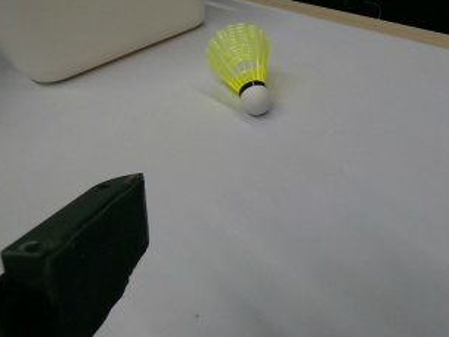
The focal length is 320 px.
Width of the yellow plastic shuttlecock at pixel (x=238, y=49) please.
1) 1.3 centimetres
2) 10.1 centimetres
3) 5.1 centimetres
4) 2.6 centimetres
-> 3
